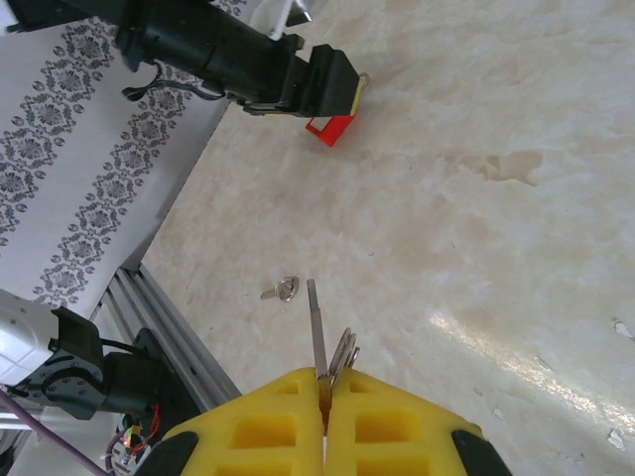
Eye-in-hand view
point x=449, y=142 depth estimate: 33 centimeters.
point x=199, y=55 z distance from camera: 29 centimeters.
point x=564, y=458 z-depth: 20 centimeters.
